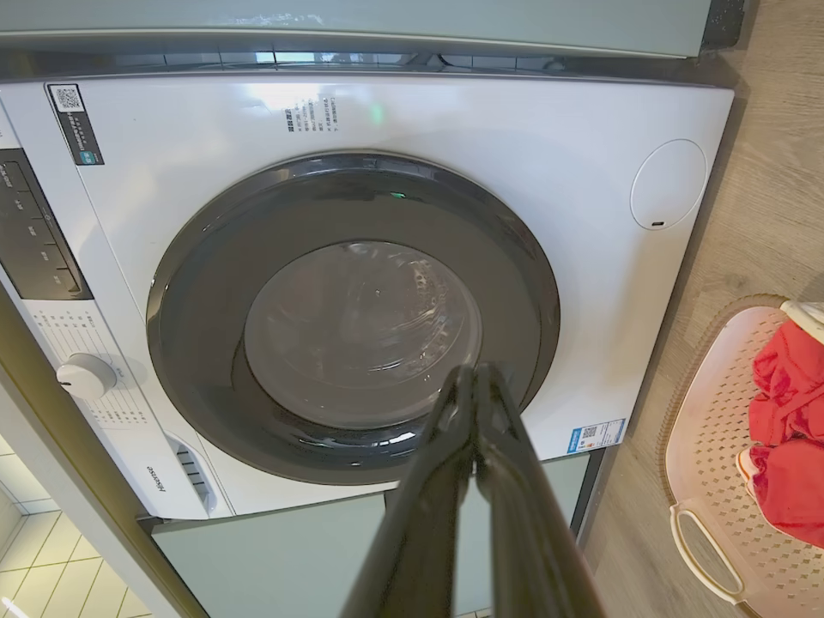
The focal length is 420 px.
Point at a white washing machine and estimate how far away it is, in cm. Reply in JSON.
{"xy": [276, 239], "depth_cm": 43.3}
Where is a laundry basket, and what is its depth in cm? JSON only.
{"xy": [791, 584], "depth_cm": 39.9}
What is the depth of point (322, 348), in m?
0.554
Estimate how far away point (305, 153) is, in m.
0.416
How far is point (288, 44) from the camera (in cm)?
39.1
